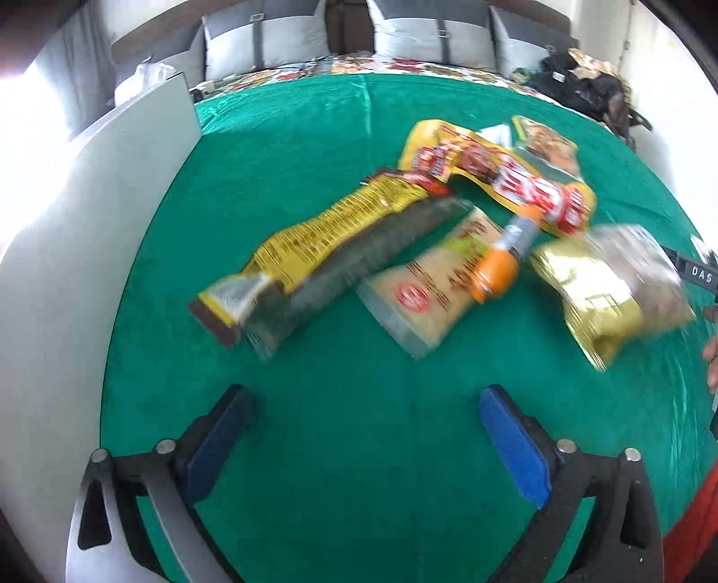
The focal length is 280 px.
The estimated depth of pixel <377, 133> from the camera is 22.6 cm.
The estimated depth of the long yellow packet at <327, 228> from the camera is 12.5 cm.
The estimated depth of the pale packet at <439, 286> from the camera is 12.2 cm.
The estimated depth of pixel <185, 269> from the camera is 14.9 cm.
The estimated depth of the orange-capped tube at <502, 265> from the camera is 11.3 cm.
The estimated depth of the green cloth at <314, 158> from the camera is 20.4 cm.
